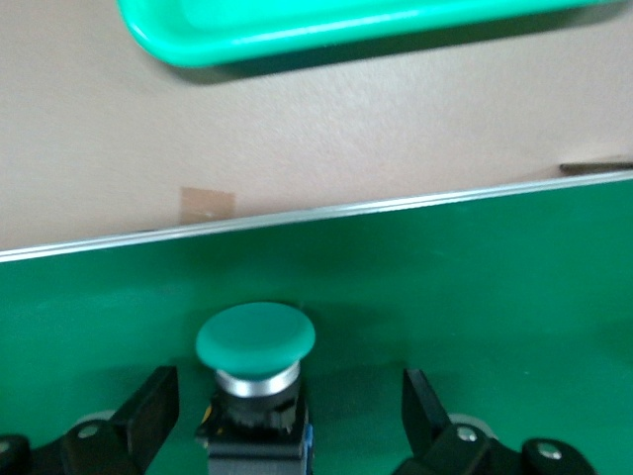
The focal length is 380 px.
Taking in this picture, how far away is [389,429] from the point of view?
153mm

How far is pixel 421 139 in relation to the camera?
0.20 metres

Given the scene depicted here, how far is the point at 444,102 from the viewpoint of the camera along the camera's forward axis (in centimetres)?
19.5

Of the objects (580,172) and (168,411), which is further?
(580,172)

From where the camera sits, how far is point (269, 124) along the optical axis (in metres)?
0.20

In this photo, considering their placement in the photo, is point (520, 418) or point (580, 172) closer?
point (520, 418)

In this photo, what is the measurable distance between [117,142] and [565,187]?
20.6cm

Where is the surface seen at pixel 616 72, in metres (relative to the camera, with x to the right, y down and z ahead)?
(0.150, -0.084, 0.192)

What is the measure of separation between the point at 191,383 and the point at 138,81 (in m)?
0.15

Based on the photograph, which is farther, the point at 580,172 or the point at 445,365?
the point at 580,172

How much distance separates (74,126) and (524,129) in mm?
234

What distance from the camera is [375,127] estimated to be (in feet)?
0.65

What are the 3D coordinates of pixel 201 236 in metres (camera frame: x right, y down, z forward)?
(-0.042, -0.001, 0.137)

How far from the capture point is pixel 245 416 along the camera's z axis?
0.13m

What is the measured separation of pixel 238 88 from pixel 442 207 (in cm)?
12.1

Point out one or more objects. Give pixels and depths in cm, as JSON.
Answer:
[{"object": "green button", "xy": [254, 341], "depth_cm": 12.9}]

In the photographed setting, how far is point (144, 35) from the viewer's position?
0.17m

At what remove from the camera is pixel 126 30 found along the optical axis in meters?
0.19
